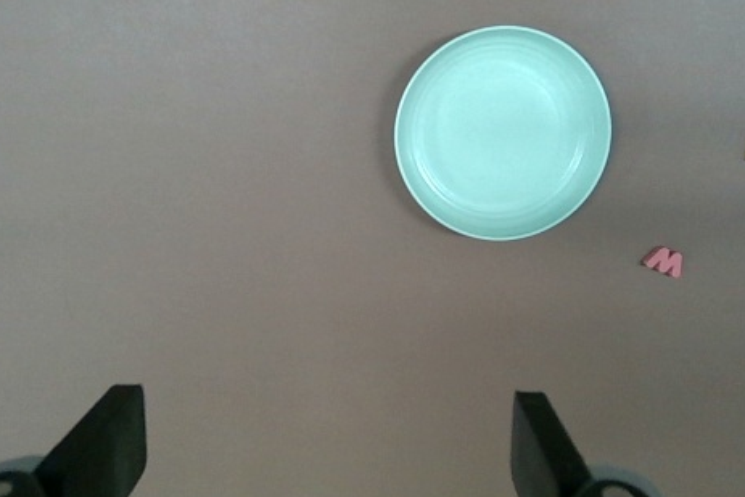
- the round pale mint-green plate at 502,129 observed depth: 59 cm
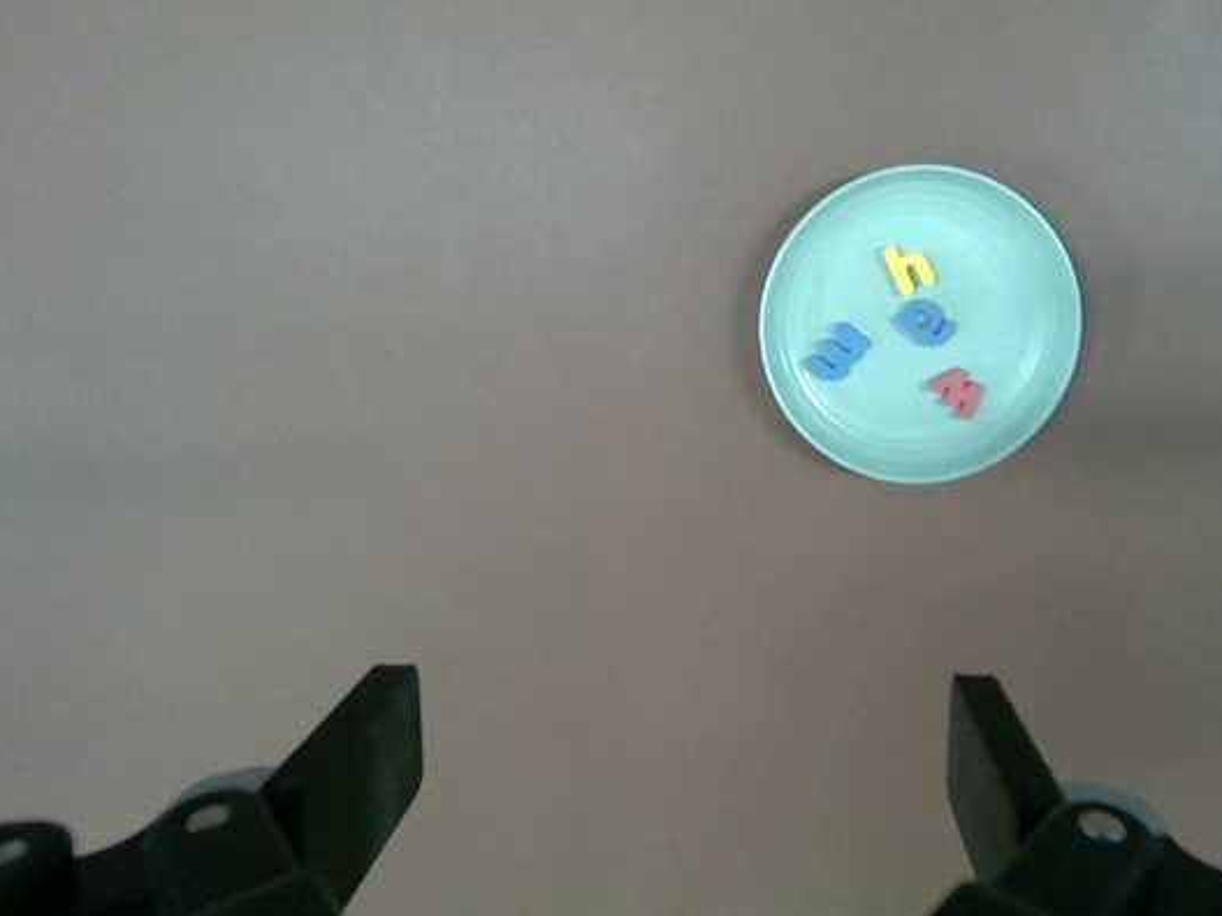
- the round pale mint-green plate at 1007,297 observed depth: 57 cm
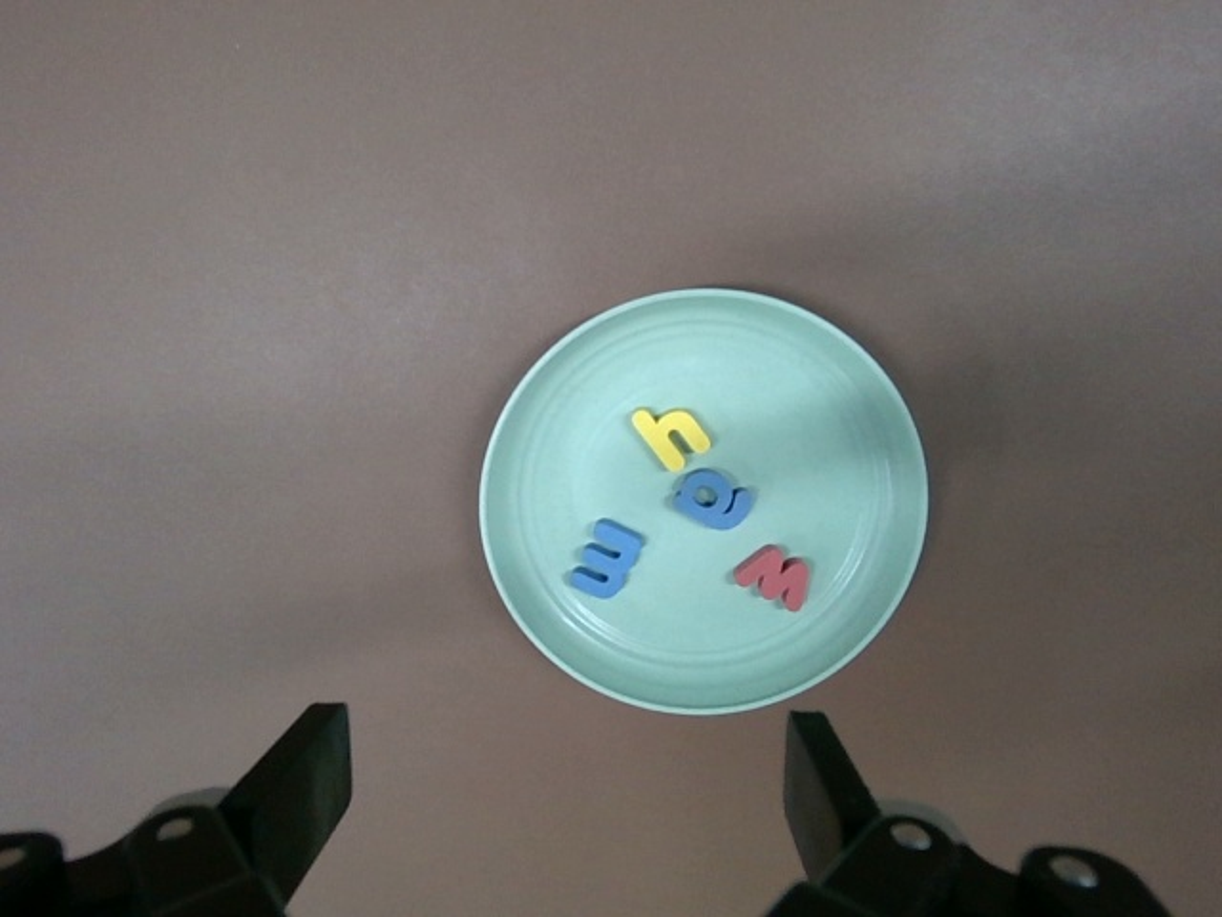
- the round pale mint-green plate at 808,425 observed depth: 34 cm
